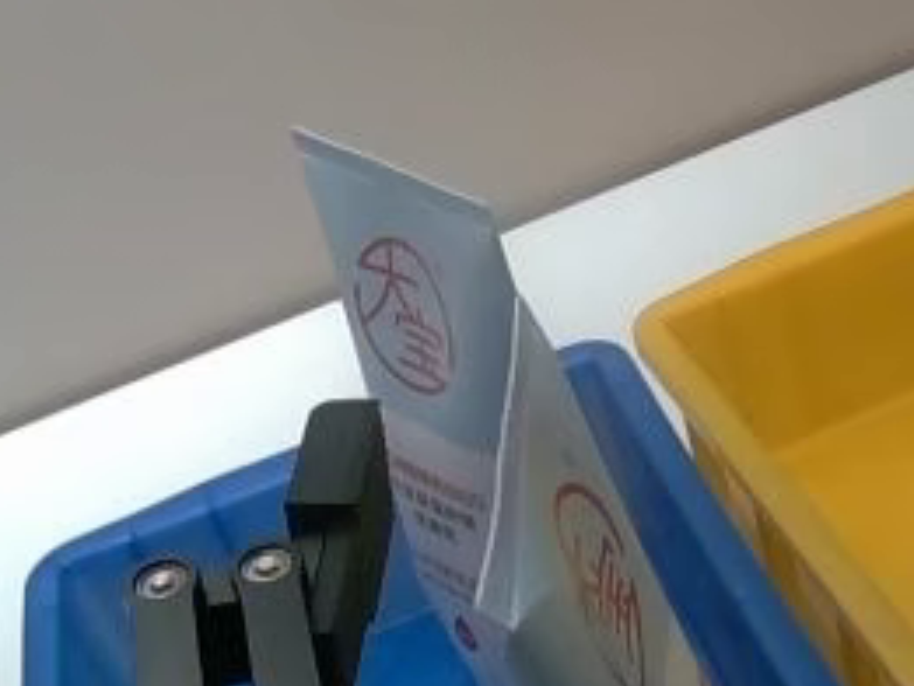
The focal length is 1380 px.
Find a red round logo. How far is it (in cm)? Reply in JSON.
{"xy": [397, 288], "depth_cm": 27.7}
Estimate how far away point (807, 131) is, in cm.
62.4
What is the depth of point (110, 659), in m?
0.38
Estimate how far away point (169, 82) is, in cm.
52.9
